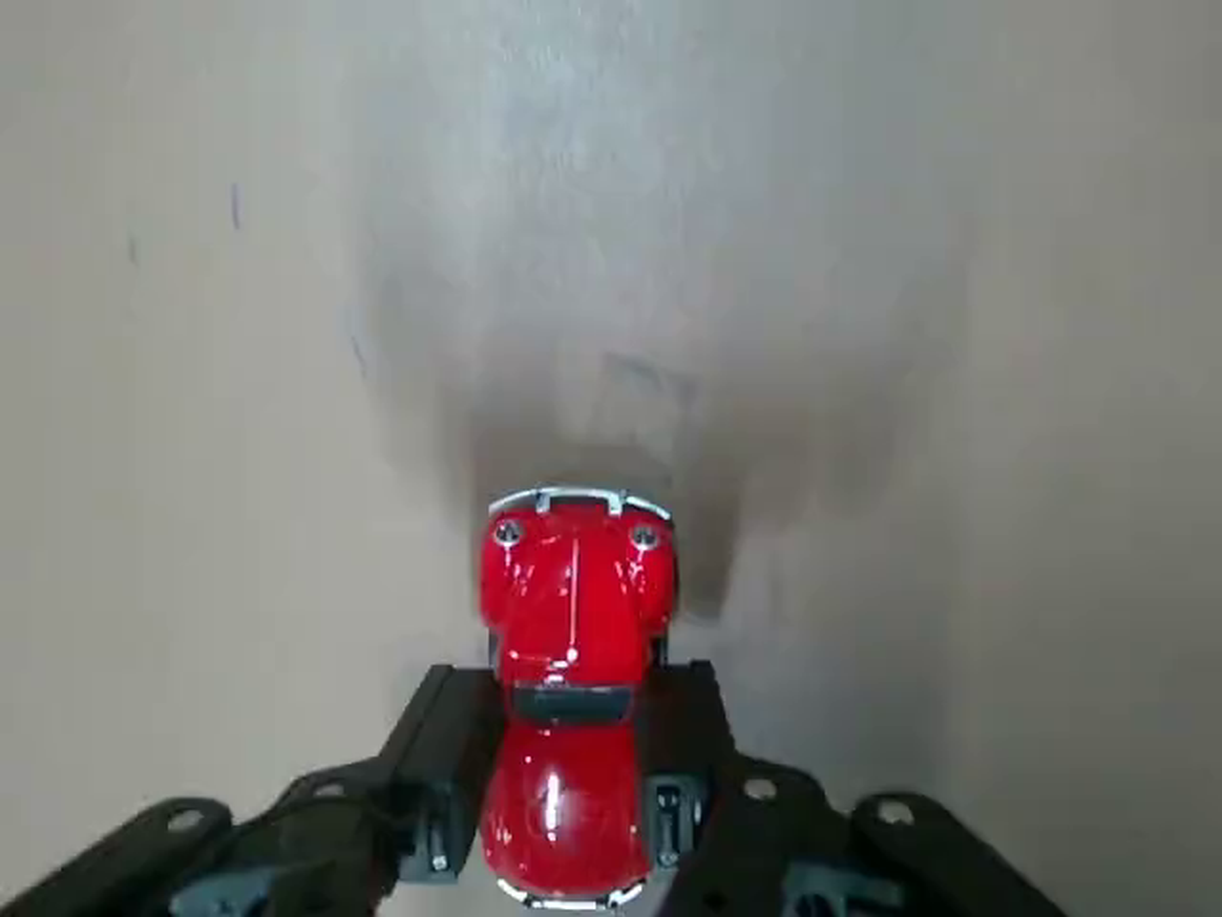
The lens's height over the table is 18.0 centimetres.
